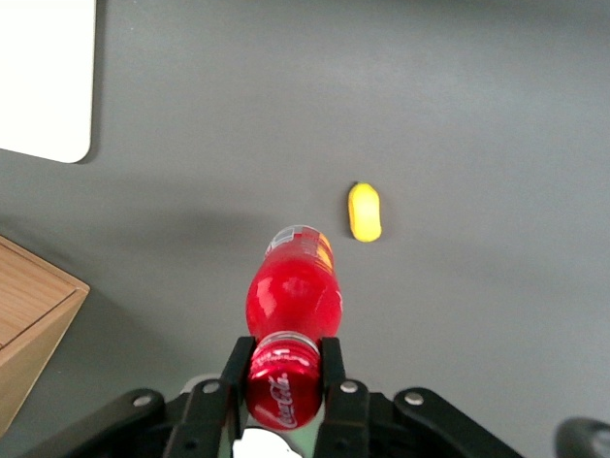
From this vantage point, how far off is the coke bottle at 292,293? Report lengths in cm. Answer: Roughly 17.2 centimetres.
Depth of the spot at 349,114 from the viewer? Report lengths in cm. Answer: Roughly 52.1 centimetres.
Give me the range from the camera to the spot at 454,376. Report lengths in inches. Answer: Roughly 26.6 inches.
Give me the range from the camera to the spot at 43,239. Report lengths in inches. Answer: Roughly 22.7 inches.
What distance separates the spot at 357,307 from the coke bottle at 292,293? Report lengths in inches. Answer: Roughly 18.5 inches.
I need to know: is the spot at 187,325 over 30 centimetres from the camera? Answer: Yes.
